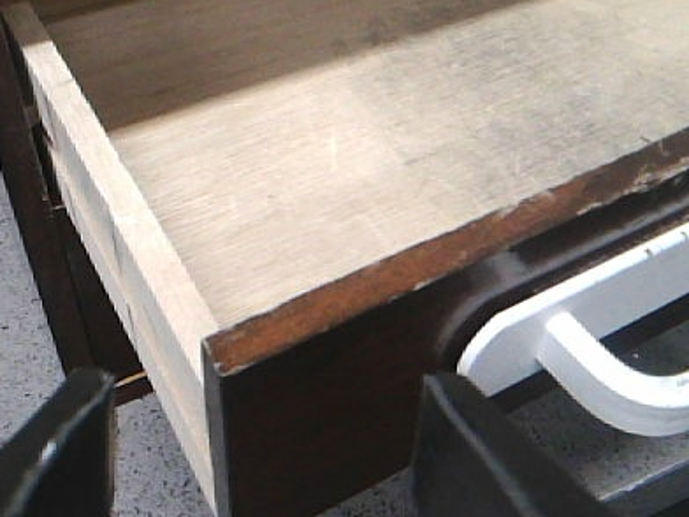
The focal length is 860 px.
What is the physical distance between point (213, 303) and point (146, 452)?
0.123 m

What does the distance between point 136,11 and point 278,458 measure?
220mm

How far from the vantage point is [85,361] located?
13.17 inches

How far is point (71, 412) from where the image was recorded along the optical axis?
0.312 ft

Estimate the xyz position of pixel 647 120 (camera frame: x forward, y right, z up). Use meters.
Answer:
(0.320, 0.108, 0.050)

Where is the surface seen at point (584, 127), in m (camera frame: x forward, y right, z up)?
(0.316, 0.085, 0.047)

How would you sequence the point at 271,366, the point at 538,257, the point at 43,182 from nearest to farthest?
the point at 271,366 → the point at 538,257 → the point at 43,182

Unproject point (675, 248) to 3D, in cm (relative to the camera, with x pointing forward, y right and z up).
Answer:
(20.7, 7.5, 0.3)

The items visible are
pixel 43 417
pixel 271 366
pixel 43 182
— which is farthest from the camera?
pixel 43 182

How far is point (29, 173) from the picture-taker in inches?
10.33

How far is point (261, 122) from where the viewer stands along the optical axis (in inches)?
12.06

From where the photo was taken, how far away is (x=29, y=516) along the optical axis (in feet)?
0.257

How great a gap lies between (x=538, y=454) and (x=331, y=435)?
0.097m

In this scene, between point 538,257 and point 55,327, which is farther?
point 55,327

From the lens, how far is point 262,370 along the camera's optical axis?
156 millimetres

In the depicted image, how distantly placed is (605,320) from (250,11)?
0.200m

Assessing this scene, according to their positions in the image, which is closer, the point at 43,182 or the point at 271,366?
the point at 271,366

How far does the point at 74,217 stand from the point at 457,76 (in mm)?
154

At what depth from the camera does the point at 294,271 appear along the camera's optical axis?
0.870 ft

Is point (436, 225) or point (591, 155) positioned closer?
point (436, 225)

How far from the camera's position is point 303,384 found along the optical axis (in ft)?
0.548

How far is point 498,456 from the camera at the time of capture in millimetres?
93

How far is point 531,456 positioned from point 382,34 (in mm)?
273
